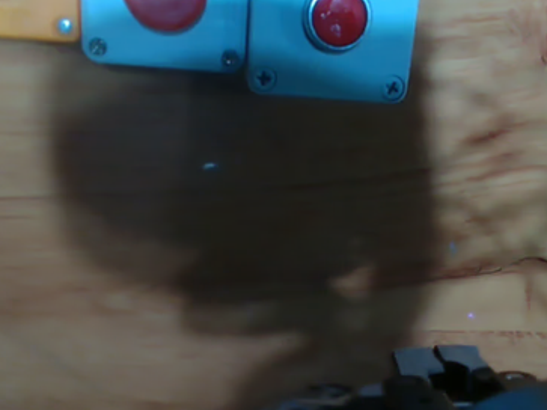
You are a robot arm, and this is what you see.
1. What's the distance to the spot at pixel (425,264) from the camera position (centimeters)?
Approximately 44.1 centimeters.
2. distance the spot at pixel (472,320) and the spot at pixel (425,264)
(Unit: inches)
Best guess: 2.2 inches.
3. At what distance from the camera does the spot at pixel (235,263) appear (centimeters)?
About 42.8 centimeters from the camera.
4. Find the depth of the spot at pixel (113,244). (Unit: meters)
I'd say 0.418 meters.
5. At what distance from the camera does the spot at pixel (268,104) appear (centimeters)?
Somewhere near 39.7 centimeters.
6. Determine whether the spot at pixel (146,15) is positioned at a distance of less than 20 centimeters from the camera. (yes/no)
No.
